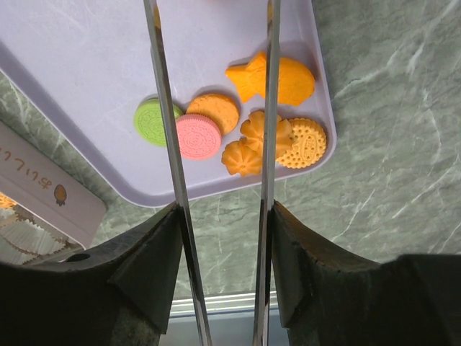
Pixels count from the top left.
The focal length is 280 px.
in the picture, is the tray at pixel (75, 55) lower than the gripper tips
no
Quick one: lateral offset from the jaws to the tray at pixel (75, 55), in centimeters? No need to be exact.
left: 11 centimeters
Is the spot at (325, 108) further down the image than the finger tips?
no
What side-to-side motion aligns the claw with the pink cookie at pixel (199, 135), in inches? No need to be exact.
left: 1 inch
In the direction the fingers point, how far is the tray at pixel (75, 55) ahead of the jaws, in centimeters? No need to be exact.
12 centimeters
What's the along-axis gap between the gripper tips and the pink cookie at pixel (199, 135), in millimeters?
90 millimeters
